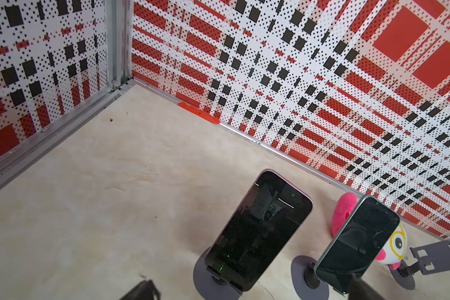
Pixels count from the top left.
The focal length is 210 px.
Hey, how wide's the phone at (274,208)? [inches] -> 2.8 inches
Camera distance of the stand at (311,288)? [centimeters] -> 37.8 centimeters
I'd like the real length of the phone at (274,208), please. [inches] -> 5.8 inches
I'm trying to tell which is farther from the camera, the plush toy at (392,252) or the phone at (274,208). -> the plush toy
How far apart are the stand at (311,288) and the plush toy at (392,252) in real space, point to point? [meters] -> 0.214 meters
